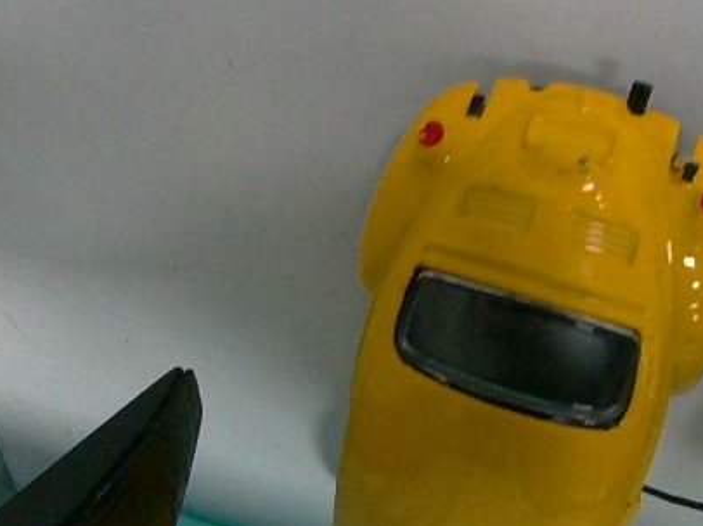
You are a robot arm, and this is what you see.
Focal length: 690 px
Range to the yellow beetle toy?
7.5 cm.
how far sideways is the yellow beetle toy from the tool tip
Right 0.5 cm.
